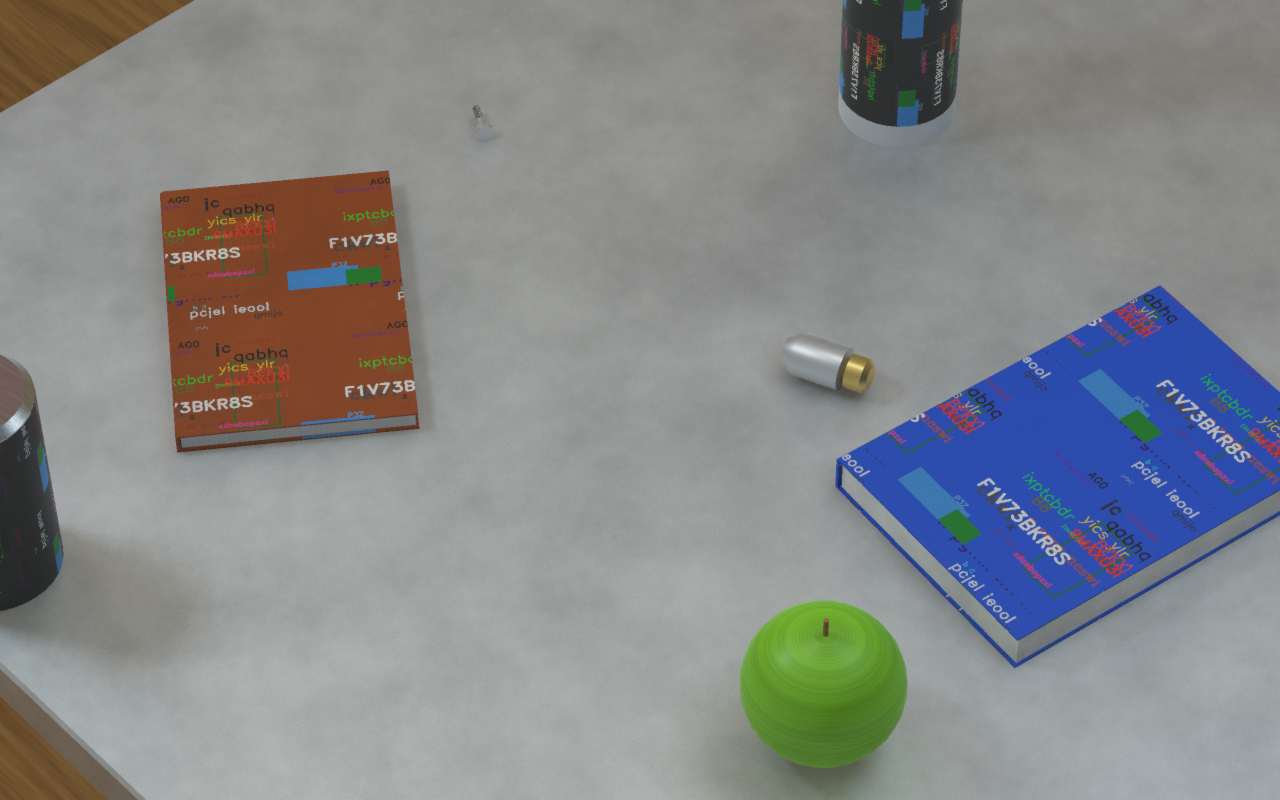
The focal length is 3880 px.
Distance between the plug at <827, 362> and the book at <286, 312> please
Answer in feet. 0.9
How much distance separates the camera from the book at <286, 312> in feet? 6.5
How much distance lies between the point at <17, 49> and the bolt at <483, 126>, point to point in feet? 3.8
What's the distance to the plug at <827, 362> from the camera position in feet? 6.3
